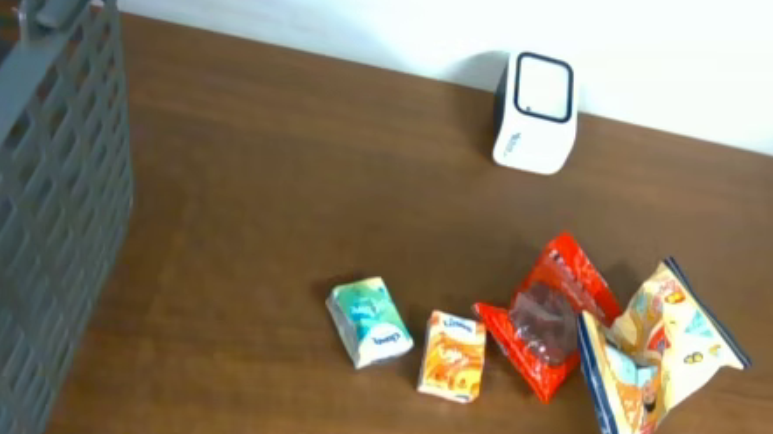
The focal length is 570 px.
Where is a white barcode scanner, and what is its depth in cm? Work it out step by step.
Pixel: (536, 91)
Edges: (531, 171), (540, 54)
Size in pixels = sqrt((540 - 531)^2 + (171 - 54)^2) = 117 px
Real size ≈ 13.6 cm
Depth = focal length * real size / size in pixels = 570 * 13.6 / 117 = 66.3 cm
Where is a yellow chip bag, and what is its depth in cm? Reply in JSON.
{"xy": [653, 357], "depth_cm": 50.3}
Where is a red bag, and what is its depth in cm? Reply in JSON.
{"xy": [564, 289], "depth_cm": 56.9}
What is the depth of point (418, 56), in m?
0.716
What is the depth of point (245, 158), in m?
0.591
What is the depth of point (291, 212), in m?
0.571
